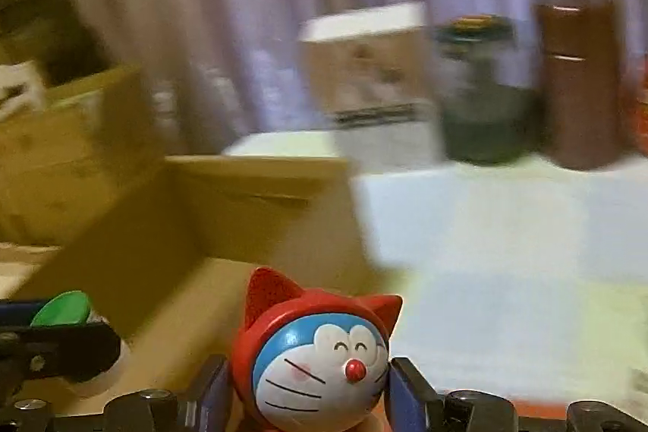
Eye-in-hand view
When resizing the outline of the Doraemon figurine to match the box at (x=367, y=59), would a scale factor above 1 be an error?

no

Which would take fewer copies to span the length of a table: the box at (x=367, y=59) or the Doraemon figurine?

the box

